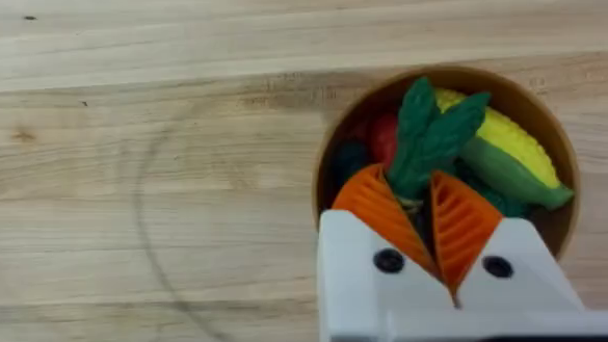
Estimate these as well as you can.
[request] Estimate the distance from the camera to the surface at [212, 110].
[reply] Maybe 31 centimetres.
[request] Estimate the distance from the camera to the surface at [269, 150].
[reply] Maybe 31 centimetres.
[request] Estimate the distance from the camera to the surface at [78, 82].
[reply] Maybe 32 centimetres.
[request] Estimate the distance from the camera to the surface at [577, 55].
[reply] Maybe 29 centimetres.
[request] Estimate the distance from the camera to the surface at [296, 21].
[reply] Maybe 31 centimetres.
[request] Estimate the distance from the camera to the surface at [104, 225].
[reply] Maybe 31 centimetres.
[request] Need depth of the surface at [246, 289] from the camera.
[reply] Its depth is about 30 centimetres.
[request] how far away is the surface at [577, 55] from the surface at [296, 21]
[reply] That's roughly 22 centimetres.
